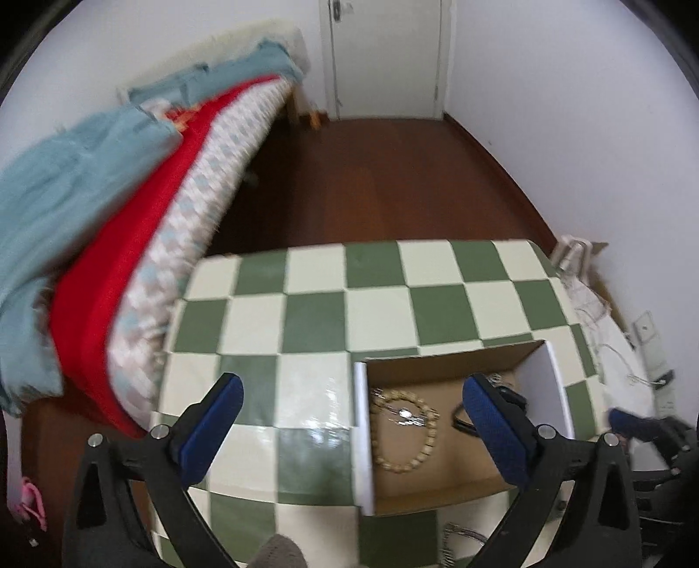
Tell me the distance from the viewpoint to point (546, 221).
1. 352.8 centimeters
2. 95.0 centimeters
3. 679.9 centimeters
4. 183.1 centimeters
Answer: 2
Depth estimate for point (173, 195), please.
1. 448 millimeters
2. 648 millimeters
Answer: 1
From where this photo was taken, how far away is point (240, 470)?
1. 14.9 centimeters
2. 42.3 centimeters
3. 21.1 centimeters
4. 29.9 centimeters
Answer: 3
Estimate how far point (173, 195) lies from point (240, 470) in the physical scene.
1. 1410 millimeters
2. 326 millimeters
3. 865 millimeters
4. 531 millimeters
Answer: 4
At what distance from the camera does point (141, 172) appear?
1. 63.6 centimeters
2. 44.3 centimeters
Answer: 2
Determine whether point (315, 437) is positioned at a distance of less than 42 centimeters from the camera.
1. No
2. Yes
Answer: 2
